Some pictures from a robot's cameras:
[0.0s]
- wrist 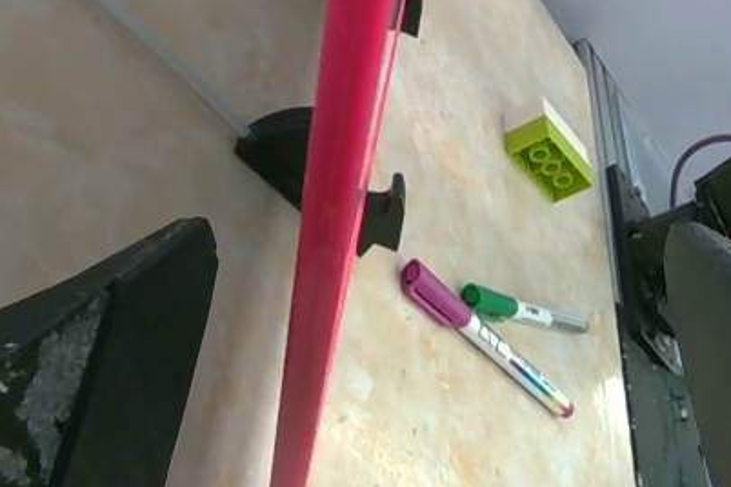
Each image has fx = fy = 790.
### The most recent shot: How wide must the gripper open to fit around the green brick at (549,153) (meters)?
0.042

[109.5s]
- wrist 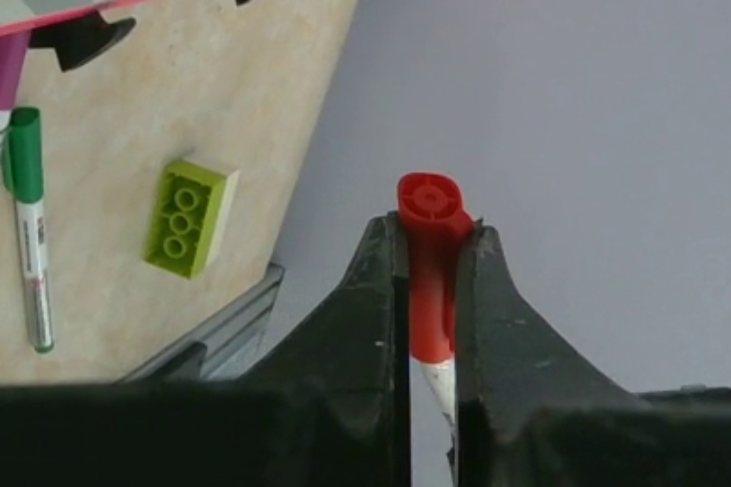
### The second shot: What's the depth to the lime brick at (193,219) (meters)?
0.465

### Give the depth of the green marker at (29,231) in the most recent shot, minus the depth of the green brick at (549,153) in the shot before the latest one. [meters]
-0.201

